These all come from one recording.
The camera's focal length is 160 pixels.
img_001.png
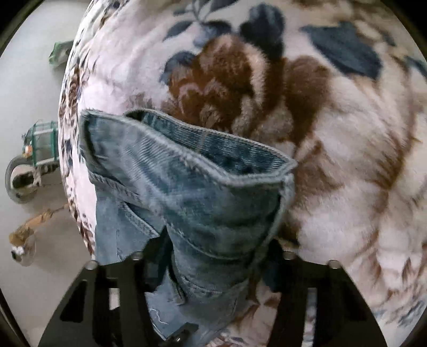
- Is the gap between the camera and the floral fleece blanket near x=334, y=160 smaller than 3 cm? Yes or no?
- no
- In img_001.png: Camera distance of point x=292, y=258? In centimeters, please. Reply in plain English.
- Point x=292, y=258 lies at roughly 7.4 cm from the camera.
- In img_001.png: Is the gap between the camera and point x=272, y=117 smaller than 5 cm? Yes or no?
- no
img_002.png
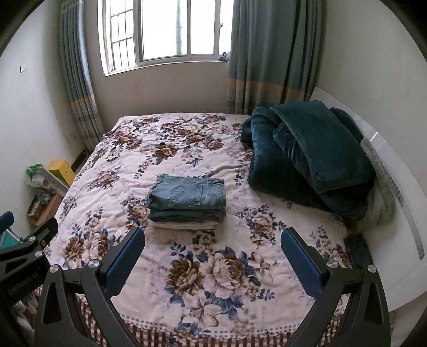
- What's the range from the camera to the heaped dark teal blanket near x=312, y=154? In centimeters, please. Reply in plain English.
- Seen from the camera, the heaped dark teal blanket near x=312, y=154 lies at a depth of 67.8 cm.
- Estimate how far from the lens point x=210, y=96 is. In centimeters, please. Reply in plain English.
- In camera coordinates, point x=210, y=96 has a depth of 158.5 cm.
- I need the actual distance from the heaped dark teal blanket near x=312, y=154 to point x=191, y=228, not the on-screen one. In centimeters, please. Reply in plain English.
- A straight line from the heaped dark teal blanket near x=312, y=154 to point x=191, y=228 would be 66.6 cm long.
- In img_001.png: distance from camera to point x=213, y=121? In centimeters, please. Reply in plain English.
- From the look of it, point x=213, y=121 is 9.7 cm from the camera.
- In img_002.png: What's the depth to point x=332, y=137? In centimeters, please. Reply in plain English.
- The camera sees point x=332, y=137 at a depth of 67.1 cm.
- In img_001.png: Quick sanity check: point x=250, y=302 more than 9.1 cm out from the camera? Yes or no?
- yes
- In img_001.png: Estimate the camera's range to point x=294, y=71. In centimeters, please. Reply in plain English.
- Relative to the camera, point x=294, y=71 sits at a depth of 6.4 cm.
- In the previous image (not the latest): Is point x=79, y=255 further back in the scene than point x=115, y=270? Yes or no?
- yes
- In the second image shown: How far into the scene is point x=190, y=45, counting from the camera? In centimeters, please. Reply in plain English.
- Point x=190, y=45 has a depth from the camera of 125.6 cm.
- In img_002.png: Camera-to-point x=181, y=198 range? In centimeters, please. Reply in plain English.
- Point x=181, y=198 appears at a camera distance of 66.0 cm.
